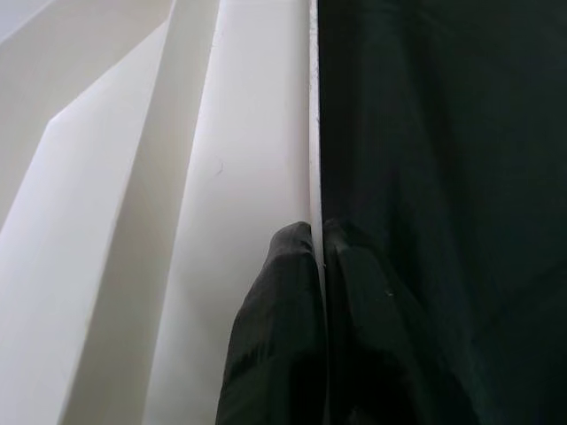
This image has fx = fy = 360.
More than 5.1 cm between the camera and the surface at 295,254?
Yes.
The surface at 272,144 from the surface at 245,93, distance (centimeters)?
2.6 cm.
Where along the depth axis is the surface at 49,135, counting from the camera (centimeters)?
22.9 cm.
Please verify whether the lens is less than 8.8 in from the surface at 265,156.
Yes.
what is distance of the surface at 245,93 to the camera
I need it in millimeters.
162 mm.
